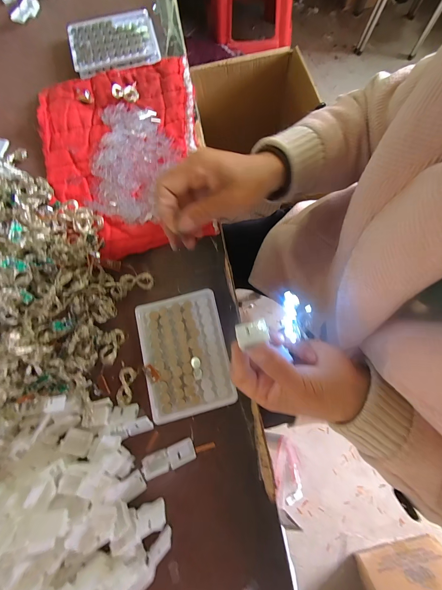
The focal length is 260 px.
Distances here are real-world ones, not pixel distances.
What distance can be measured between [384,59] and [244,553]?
1823 millimetres

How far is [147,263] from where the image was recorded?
0.339 meters

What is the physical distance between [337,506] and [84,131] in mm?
1285

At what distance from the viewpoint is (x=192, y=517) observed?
32.1 centimetres

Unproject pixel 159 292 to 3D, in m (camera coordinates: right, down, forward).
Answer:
(-0.078, -0.009, 0.338)

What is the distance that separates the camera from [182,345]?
1.034 ft

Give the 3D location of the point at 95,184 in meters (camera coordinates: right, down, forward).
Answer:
(-0.175, -0.161, 0.356)

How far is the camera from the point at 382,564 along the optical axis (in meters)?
0.855

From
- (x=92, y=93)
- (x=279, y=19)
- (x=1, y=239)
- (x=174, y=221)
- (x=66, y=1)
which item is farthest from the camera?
(x=279, y=19)

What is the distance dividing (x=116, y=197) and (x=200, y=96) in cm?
57.8

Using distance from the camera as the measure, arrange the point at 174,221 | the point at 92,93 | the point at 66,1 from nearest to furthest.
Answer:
the point at 174,221 < the point at 92,93 < the point at 66,1

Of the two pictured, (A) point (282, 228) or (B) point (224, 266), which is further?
(A) point (282, 228)

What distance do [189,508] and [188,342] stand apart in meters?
0.179

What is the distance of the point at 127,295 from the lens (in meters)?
0.342

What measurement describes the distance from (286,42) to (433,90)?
1.406m

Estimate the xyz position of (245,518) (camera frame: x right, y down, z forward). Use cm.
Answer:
(2.8, 23.8, 31.8)

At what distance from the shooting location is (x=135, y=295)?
1.120ft

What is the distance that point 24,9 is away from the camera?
0.402 metres

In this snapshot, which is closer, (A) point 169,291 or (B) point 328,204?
(A) point 169,291

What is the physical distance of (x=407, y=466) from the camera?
23.9 cm

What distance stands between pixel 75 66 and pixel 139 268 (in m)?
0.344

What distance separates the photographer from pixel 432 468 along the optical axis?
0.767 ft
